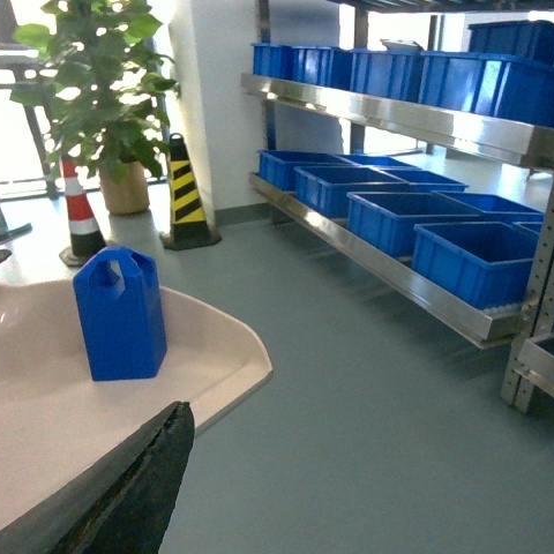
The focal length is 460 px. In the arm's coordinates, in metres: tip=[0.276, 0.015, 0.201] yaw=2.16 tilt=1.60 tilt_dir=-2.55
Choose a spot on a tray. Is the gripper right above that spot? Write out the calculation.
Tray: at (36, 404)
Spot straight below the gripper: below the image
Error right in the image ≈ -0.214 m
Error up in the image ≈ 0.146 m
Image right, in the arm's axes = (cos(yaw), sin(yaw)) = (cos(2.16), sin(2.16)) = (-0.556, 0.831)
Image up, in the arm's axes = (-sin(yaw), cos(yaw)) = (-0.831, -0.556)
Move = error right * image right + error up * image up = -0.214 * (-0.556, 0.831) + 0.146 * (-0.831, -0.556) = (-0.002, -0.259) m
New position = tip + move = (0.276, 0.015) + (-0.002, -0.259) = (0.274, -0.244) m
Distance to move = sqrt((-0.002)^2 + (-0.259)^2) = 0.259 m
Lined up (within 0.02 m)? 0.259 >= 0.02, so no
